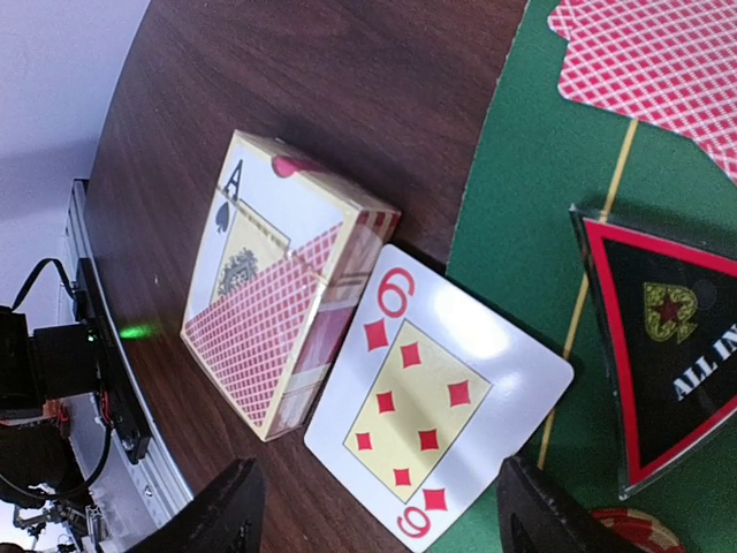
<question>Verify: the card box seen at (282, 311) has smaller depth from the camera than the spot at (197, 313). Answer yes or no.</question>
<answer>Yes</answer>
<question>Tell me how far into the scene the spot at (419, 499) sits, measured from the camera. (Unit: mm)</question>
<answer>Approximately 110 mm.</answer>
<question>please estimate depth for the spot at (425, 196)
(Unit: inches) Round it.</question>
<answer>Close to 4 in.</answer>
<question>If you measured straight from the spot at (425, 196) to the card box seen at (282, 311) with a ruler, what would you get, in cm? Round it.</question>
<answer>Roughly 5 cm.</answer>
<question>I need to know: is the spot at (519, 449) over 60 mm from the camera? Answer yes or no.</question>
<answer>Yes</answer>
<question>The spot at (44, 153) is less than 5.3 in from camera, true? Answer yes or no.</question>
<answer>No</answer>
